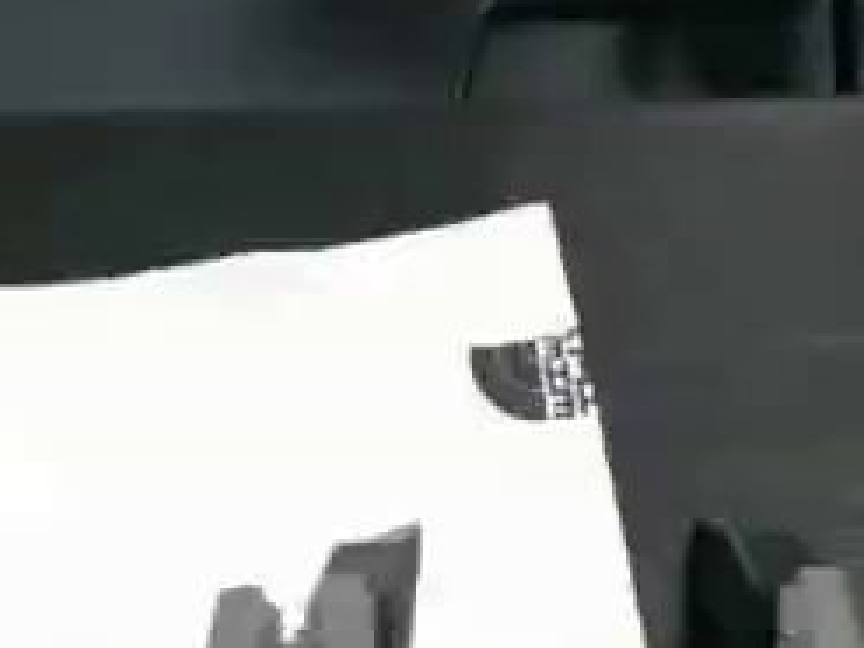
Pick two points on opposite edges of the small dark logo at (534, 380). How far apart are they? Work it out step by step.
Physical size ≈ 2.4 cm
Endpoints: (481, 390), (584, 371)
Size in the image = √((584 - 481)² + (390 - 371)²) = 105 px
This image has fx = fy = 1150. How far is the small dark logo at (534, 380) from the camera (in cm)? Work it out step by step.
Depth = focal length · physical size / size in the image = 1150 · 2.4 / 105 = 26.3 cm
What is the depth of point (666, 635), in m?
0.21
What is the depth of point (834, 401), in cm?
25.2
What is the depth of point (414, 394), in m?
0.26
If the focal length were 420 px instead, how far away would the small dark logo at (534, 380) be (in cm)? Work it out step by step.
Depth = focal length · physical size / size in the image = 420 · 2.4 / 105 = 9.6 cm
